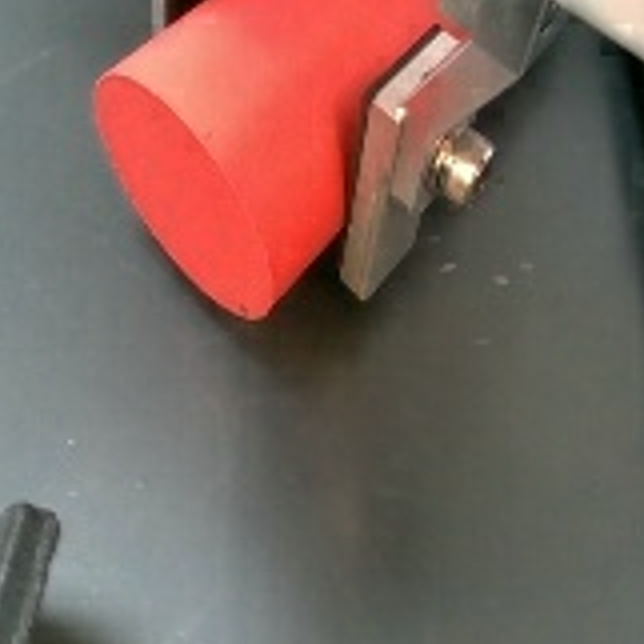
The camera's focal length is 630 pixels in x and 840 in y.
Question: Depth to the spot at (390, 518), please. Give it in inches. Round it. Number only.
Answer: 5

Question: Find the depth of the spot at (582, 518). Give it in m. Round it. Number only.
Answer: 0.13

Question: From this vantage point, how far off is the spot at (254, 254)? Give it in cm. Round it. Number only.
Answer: 12

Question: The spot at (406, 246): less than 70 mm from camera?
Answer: no

